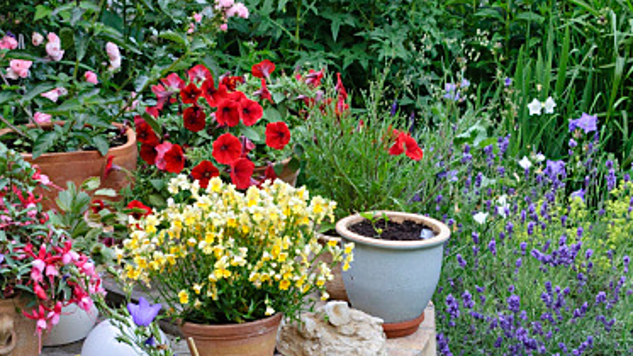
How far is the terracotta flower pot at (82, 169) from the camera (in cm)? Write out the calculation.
Edge pixels: (31, 162), (135, 133)
Physical span: about 28.6 cm
Span in pixels = sqrt((135 - 31)^2 + (162 - 133)^2) = 108 px
Focal length: about 1130 px
Distance from the camera = focal length * physical span / span in pixels = 1130 * 28.6 / 108 = 299.2 cm
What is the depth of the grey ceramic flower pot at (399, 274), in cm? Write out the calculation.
Edge pixels: (392, 210), (392, 338)
Physical span: about 30.3 cm
Span in pixels = 338 - 210 = 128 px
Distance from the camera = focal length * physical span / span in pixels = 1130 * 30.3 / 128 = 267.5 cm
